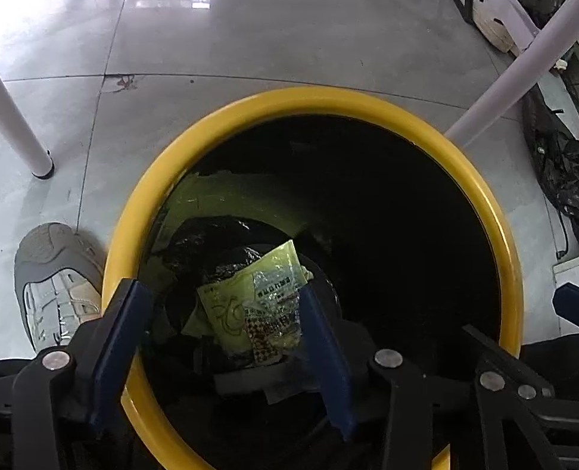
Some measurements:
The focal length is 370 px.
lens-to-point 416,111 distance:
54.6 cm.
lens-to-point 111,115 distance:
41.2 cm.
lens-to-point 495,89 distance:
30.7 cm.
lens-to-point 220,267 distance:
37.5 cm.
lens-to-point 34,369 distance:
6.3 cm.
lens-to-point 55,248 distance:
29.6 cm.
